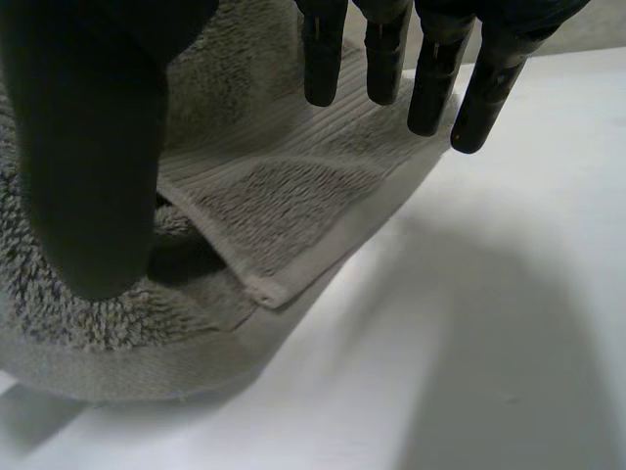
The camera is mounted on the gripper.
1. i need the depth for pixel [600, 161]
In mm, please.
259
2. Compute the norm of the vector from pixel [600, 161] to pixel [394, 330]. In mm, please.
197
3. Roughly how far is pixel [558, 75] from pixel [433, 233] in the actual scene (mm)?
350
4. Pixel [471, 257] and pixel [566, 90]: distance (mm)?
296
5. Estimate how far from the lens pixel [433, 233] is. In mm, please.
234
6. Distance from camera: which is greater, pixel [558, 75] or pixel [518, 208]?
pixel [558, 75]
7. Figure out whether pixel [471, 257] or pixel [566, 90] is nearer the camera.
pixel [471, 257]
